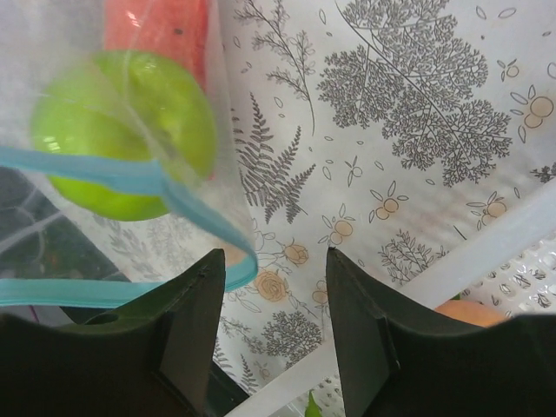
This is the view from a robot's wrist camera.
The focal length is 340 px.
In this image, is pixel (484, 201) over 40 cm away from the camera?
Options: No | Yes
No
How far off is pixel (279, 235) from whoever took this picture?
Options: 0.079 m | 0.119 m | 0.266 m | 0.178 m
0.266 m
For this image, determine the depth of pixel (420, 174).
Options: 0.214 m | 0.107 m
0.214 m
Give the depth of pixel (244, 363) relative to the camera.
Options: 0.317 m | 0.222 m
0.317 m
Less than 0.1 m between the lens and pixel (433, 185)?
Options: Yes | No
No
